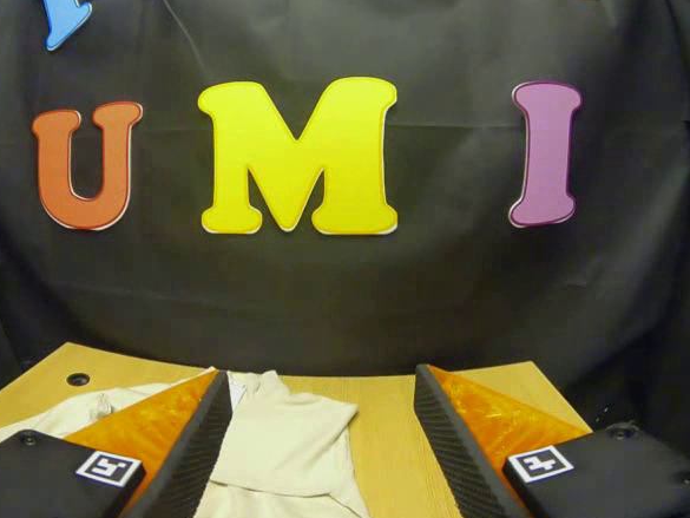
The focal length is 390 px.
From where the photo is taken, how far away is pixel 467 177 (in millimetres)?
701

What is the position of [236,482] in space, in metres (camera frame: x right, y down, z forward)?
(-0.152, 0.390, 0.459)

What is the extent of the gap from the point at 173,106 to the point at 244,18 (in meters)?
0.263

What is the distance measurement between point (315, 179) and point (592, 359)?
2.942ft

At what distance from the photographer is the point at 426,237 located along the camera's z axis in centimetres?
73.8

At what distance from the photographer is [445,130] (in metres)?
0.675

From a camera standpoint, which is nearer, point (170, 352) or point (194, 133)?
point (194, 133)

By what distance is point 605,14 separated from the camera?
1.872 ft

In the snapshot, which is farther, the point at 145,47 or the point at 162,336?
the point at 162,336

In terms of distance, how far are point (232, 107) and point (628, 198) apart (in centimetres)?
92.4

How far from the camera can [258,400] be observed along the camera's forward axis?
27.85 inches

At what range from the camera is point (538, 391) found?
2.359 ft

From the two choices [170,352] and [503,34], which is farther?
[170,352]

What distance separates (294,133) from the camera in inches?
27.05

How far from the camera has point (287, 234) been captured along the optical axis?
2.430 ft

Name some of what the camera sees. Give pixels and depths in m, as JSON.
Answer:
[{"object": "garment", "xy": [276, 480], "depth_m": 0.478}]

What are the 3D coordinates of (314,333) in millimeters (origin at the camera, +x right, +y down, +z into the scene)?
(-65, 185, 809)

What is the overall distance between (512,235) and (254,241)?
536 millimetres
